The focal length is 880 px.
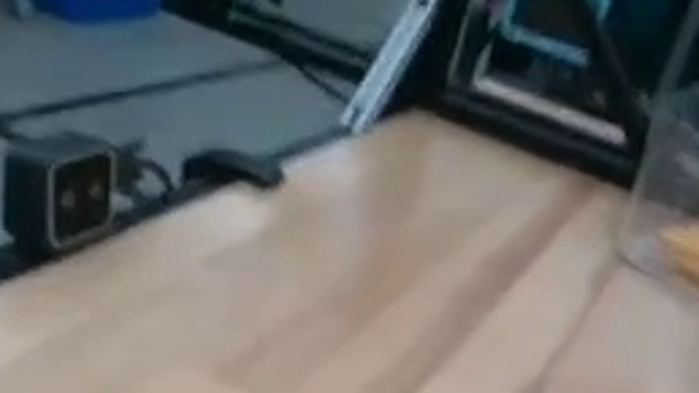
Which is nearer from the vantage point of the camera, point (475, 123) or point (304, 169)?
point (304, 169)

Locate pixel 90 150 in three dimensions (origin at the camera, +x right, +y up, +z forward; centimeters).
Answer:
(-11.9, 2.0, 42.5)

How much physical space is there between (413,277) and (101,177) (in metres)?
0.17

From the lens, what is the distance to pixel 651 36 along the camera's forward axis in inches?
96.31

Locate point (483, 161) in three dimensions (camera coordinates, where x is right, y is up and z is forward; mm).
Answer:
(107, 27, 689)

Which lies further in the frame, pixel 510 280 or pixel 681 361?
pixel 510 280

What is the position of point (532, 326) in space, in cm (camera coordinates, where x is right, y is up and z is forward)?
(10.0, -7.0, 46.3)

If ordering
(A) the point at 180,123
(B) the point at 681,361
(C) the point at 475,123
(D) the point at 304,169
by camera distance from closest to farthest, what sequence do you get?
(B) the point at 681,361
(D) the point at 304,169
(C) the point at 475,123
(A) the point at 180,123

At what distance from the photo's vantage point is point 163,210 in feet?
1.63

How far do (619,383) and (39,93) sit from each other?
2504 millimetres

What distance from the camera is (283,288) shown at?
0.44 meters

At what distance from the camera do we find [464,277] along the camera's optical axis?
1.641 feet

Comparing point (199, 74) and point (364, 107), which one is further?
point (199, 74)

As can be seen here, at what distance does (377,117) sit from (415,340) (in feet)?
1.05

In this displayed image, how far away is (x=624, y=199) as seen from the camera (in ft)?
2.24

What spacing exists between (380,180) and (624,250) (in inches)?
6.80

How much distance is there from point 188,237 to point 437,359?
5.91 inches

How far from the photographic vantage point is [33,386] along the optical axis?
338 mm

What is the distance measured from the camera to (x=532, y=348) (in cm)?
44.2

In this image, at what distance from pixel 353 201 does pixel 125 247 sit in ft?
0.53

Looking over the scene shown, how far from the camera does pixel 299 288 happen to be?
447 mm

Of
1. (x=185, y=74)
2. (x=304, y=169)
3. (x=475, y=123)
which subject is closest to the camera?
(x=304, y=169)

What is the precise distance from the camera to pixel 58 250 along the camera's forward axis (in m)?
0.42
